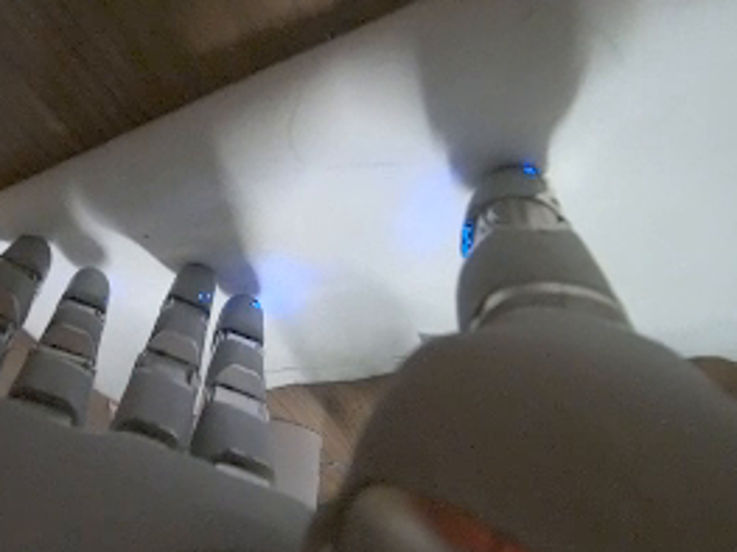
the spot at (121, 99) depth from viewpoint - 5 inches
distance from camera to the spot at (410, 51) - 5 inches
closer to camera (the spot at (315, 474) vs the spot at (166, 110)) - the spot at (166, 110)
the spot at (287, 37) z-depth - 5 inches
the spot at (287, 37) distance from the spot at (410, 51) - 1 inch
the spot at (673, 40) depth estimate - 5 inches
camera-to-spot at (231, 144) distance - 5 inches
